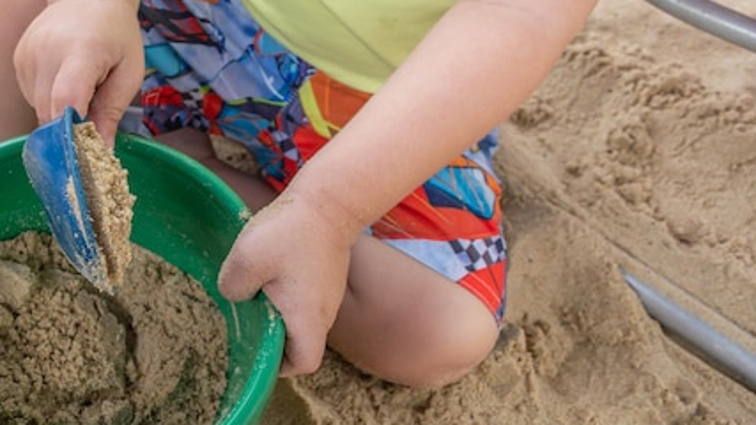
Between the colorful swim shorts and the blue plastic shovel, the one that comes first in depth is the blue plastic shovel.
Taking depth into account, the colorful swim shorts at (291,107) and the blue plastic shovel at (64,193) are 21.5 cm apart.
